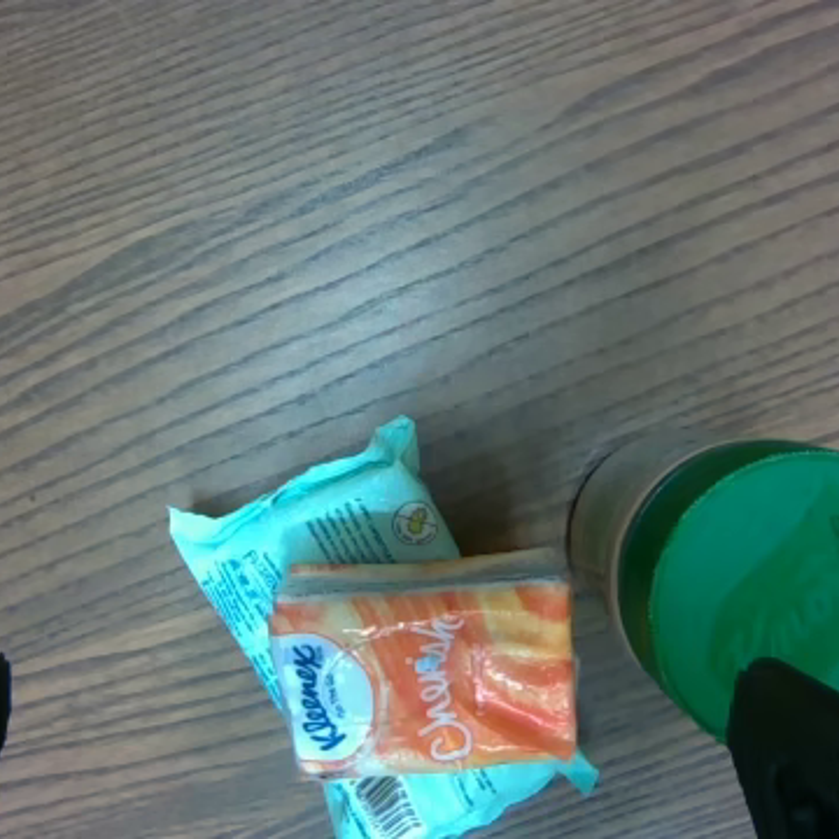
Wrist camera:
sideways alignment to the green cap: right: 3 inches
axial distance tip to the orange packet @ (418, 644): 3 inches
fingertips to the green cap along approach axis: 2 inches
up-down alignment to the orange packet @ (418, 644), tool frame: down: 2 inches
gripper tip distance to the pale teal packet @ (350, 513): 4 inches
